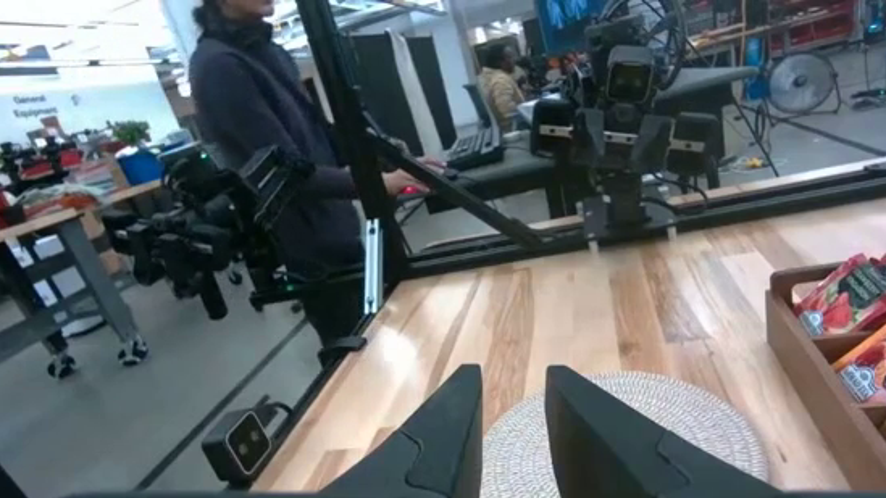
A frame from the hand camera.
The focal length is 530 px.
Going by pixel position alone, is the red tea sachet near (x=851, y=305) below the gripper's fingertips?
no
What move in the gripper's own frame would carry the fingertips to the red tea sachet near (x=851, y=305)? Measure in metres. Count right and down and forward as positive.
0.266, 0.082, 0.248
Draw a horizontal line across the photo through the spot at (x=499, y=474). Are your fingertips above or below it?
above
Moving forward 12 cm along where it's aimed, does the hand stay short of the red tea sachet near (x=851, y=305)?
yes
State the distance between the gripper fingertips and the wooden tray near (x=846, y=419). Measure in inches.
11.4
